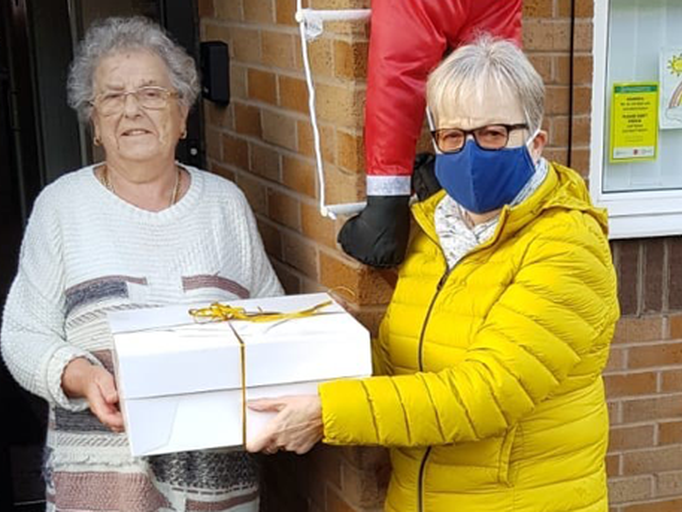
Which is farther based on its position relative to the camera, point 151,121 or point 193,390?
point 151,121

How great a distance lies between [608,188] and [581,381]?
1.34 metres

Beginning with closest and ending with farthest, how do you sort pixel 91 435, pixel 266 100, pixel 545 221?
pixel 545 221, pixel 91 435, pixel 266 100

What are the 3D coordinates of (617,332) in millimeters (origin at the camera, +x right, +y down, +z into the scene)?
(815, 225, 3095)

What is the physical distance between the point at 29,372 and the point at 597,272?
4.03 feet

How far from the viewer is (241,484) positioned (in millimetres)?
2383

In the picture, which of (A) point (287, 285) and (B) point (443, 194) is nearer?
(B) point (443, 194)

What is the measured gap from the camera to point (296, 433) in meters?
1.84

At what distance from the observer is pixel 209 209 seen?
2410 millimetres

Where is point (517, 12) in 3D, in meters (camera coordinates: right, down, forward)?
(0.38, -0.52, 2.23)

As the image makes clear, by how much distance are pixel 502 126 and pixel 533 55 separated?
957 mm

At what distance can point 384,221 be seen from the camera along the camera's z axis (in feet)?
6.84

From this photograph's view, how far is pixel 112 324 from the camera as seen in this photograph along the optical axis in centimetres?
199

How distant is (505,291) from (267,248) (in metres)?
1.19

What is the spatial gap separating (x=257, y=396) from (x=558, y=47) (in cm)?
136

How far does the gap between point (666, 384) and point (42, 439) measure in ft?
8.93

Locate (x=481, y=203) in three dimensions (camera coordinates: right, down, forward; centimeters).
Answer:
(25, -9, 184)

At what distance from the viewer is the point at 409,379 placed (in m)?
1.80

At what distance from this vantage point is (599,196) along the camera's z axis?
305 centimetres

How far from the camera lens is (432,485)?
6.49ft

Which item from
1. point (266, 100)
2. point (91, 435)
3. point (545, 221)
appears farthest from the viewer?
point (266, 100)

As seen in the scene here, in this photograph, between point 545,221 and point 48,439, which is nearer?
point 545,221

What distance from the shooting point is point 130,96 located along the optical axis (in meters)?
2.36
